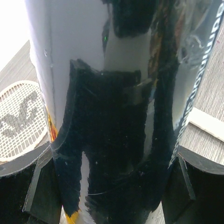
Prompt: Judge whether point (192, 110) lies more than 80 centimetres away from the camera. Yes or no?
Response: no

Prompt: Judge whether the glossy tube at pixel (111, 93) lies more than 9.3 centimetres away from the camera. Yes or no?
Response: no

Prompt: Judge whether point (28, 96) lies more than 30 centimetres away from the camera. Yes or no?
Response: yes

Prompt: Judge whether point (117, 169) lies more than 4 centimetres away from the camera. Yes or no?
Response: yes

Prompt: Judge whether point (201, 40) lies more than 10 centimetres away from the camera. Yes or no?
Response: no

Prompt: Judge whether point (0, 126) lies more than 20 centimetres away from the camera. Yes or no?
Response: yes

